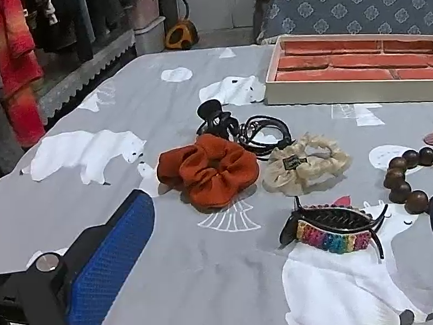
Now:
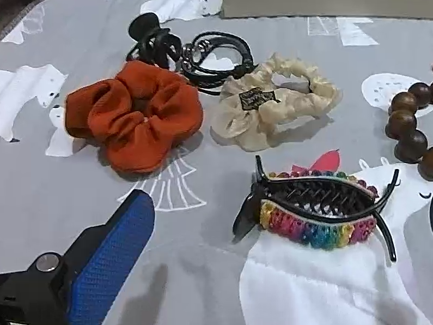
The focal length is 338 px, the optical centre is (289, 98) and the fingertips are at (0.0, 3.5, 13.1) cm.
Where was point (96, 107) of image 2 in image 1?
[185, 162]
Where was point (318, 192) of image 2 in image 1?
[334, 218]
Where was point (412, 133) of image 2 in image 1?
[401, 183]
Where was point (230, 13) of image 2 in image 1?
[272, 101]
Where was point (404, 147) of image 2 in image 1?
[395, 193]
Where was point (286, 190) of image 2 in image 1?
[314, 216]
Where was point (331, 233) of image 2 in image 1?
[342, 240]
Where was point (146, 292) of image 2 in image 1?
[219, 279]
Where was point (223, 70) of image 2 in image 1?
[269, 143]
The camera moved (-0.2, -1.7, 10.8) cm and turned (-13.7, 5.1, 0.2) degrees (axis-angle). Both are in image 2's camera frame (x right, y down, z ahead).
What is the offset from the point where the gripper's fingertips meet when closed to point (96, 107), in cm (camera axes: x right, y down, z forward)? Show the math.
Match in image 1: (185, 162)
Lens distortion: too large to triangulate
Estimated depth ~ 18.3 cm
Right of the camera ~ -11.8 cm
Down from the camera ~ 0.6 cm
From the fingertips = (right, down, depth) - fingertips = (-11.8, 0.6, 18.3) - (0.0, 3.5, 13.1) = (-11.8, -2.9, 5.2) cm
Between the fingers? no
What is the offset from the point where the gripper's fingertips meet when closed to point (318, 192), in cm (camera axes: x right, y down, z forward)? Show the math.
Match in image 1: (334, 218)
Lens distortion: too large to triangulate
Estimated depth ~ 16.7 cm
Right of the camera ~ 1.5 cm
Down from the camera ~ 4.8 cm
From the fingertips = (right, down, depth) - fingertips = (1.5, 4.8, 16.7) - (0.0, 3.5, 13.1) = (1.5, 1.3, 3.6) cm
Between the fingers? no
